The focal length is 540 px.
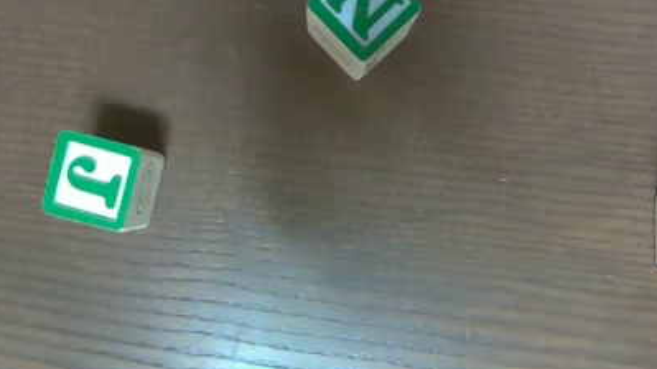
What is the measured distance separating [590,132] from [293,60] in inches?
4.80

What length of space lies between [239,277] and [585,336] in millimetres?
143

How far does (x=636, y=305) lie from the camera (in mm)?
217

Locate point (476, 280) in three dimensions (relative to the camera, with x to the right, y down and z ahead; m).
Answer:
(0.060, 0.039, 0.216)

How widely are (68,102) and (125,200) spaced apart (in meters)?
0.060

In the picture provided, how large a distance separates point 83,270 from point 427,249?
0.459ft

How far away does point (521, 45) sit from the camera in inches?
8.58

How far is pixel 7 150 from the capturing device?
213mm

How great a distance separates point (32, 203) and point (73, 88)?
1.95 inches

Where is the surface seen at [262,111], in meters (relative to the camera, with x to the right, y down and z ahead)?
(-0.026, -0.029, 0.215)

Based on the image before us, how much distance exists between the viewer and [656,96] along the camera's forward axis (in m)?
0.219

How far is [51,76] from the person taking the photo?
21.4cm

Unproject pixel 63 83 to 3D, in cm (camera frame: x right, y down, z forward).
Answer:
(-10.7, -4.1, 21.4)

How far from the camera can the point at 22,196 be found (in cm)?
21.3

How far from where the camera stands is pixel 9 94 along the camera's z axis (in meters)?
0.213

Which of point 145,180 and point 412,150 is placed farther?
point 412,150

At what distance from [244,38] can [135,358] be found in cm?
13.7

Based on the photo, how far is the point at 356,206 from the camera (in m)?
0.216

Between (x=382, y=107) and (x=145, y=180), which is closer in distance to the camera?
(x=145, y=180)

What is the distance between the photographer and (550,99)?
0.715 feet
